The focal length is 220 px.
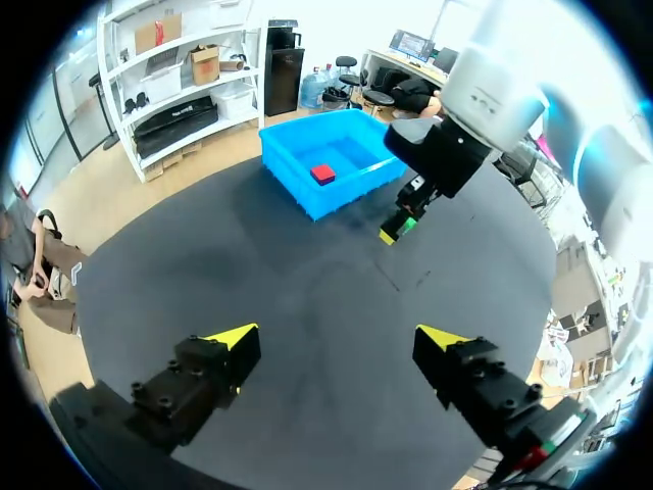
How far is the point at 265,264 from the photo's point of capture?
0.861 ft

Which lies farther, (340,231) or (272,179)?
(272,179)

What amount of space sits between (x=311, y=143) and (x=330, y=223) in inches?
7.20

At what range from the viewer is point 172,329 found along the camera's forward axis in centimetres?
19.2

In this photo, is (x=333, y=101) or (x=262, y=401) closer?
(x=262, y=401)

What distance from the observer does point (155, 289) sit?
208mm

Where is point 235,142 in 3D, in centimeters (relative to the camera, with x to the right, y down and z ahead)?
(-81.0, -85.9, 142.6)

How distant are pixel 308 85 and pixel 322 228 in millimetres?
2058

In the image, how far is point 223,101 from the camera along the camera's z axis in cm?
117.1

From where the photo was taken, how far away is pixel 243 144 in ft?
4.69

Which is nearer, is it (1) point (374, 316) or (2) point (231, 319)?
(2) point (231, 319)

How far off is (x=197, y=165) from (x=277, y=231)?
4.819 ft

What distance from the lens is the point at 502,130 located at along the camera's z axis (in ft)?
0.39

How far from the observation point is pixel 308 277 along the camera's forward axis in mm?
266

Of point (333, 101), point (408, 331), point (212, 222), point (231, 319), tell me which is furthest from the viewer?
point (333, 101)

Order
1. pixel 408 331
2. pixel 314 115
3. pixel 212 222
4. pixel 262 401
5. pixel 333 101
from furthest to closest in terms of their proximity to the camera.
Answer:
pixel 333 101 > pixel 314 115 > pixel 212 222 > pixel 408 331 > pixel 262 401

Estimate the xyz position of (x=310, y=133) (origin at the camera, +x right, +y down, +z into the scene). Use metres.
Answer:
(-0.048, -0.217, 0.356)

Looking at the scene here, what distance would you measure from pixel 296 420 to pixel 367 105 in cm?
275.9

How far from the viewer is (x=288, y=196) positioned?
0.32 m

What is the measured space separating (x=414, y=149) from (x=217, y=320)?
0.963 ft

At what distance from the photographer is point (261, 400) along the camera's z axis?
0.18 metres

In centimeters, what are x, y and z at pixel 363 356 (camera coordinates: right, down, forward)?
(3.2, 12.5, 22.8)

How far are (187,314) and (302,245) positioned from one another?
0.587 feet
